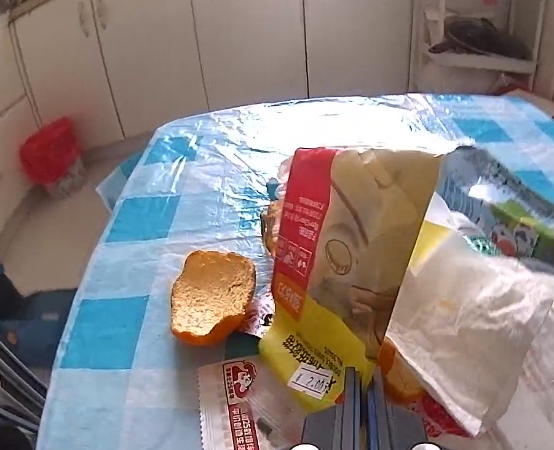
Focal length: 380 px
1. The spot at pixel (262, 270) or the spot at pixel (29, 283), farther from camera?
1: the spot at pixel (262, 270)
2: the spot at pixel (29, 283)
2: the spot at pixel (29, 283)
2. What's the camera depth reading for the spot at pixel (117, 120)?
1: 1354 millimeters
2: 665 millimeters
1: 1354 millimeters
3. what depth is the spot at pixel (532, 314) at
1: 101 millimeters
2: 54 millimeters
1: 101 millimeters
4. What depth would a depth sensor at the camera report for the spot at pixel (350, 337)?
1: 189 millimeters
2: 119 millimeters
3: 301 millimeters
2: 119 millimeters
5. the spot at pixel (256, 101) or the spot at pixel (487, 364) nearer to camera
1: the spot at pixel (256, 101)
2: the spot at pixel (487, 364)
2: the spot at pixel (487, 364)
